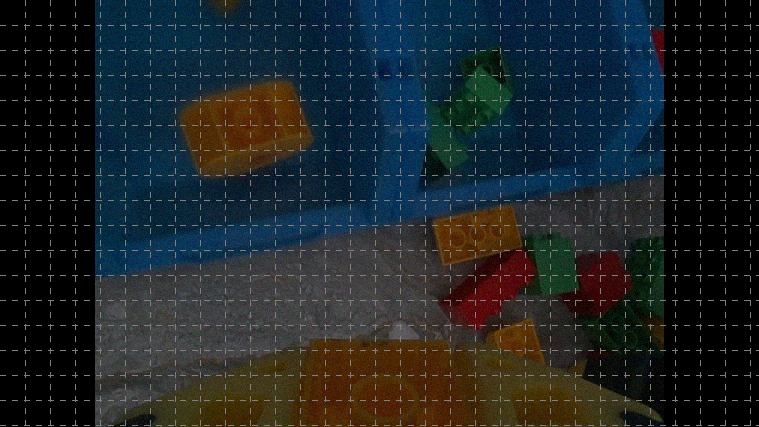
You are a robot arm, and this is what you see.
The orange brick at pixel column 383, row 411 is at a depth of 8.3 cm.
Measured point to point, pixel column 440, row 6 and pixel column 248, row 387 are 34.1 cm apart.
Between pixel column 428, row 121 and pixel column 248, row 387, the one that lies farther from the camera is pixel column 428, row 121.
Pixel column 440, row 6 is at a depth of 34.1 cm.
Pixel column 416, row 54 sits 32.8 cm from the camera.
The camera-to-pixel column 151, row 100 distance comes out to 27.0 cm.
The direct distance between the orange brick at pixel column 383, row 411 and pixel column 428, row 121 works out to 14.1 cm.
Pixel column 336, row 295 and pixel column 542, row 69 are 22.0 cm apart.
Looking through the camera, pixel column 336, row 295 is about 28.6 cm away.
